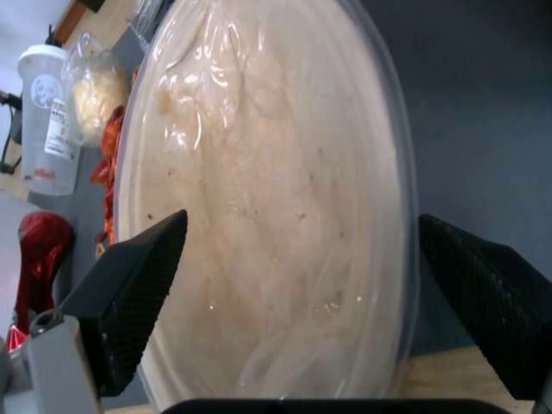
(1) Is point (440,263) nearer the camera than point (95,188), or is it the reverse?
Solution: I'd say point (440,263).
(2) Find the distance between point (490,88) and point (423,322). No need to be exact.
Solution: Estimated: 8 cm.
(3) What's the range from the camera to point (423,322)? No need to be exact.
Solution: Maybe 12 cm.
